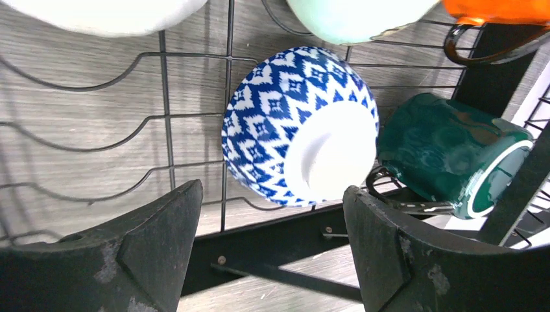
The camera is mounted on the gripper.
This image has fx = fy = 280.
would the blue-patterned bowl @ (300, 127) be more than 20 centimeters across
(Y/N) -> N
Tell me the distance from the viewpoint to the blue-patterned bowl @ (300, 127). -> 15.7 centimeters or so.
